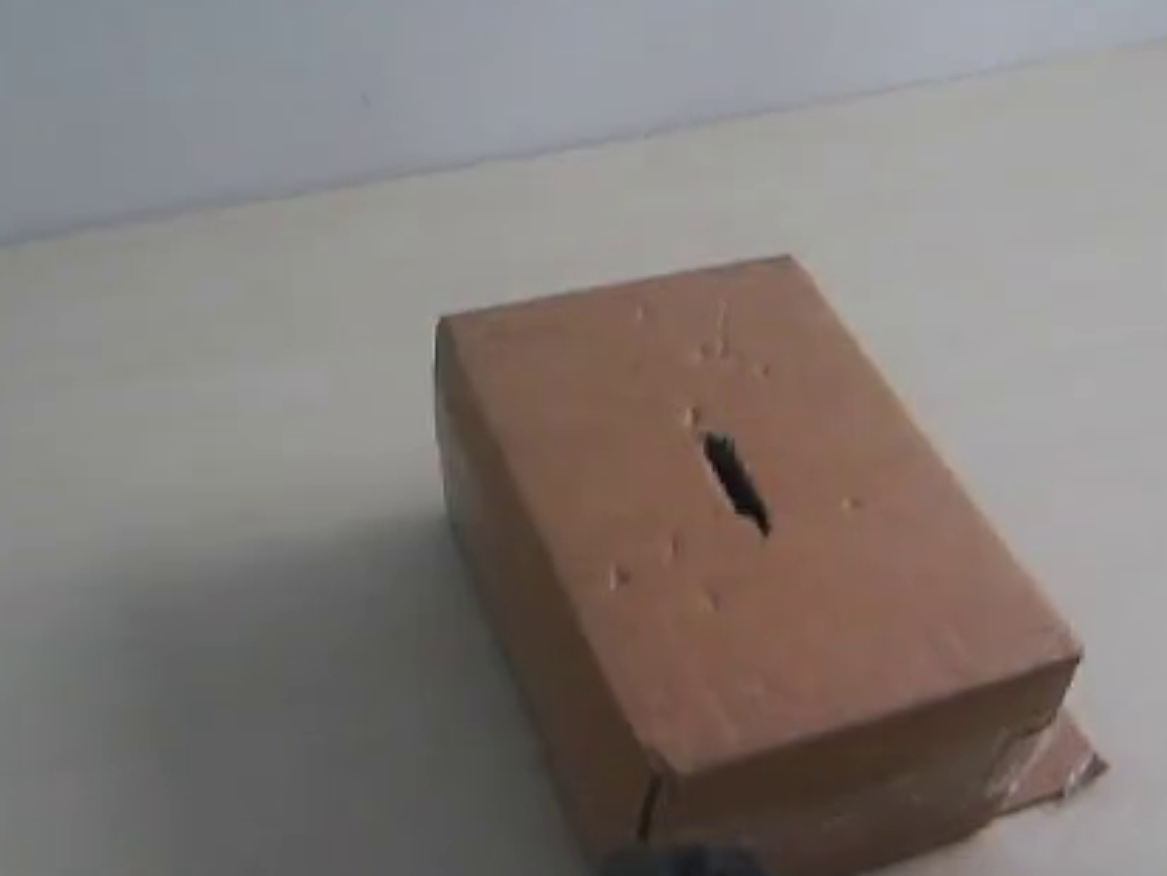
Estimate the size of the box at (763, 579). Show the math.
True span ≈ 21.0 cm
Edges: (645, 281), (876, 862)
Span in the image = sqrt((876 - 645)^2 + (862 - 281)^2) = 625 px
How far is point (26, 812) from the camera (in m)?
0.446
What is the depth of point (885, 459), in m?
0.434
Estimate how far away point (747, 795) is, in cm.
37.6
